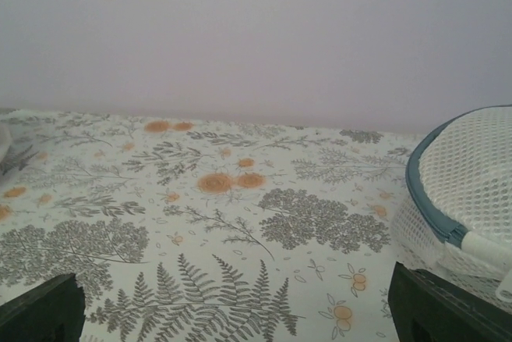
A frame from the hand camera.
what's the forward distance to the laundry bag at pixel column 478, row 221 from the fingertips along the approach axis
Give it in millimetres. No need to be exact. Just the number. 78
how much to nudge the hand left or right for the laundry bag at pixel column 478, row 221
Give it in millimetres. No need to be exact. right by 123
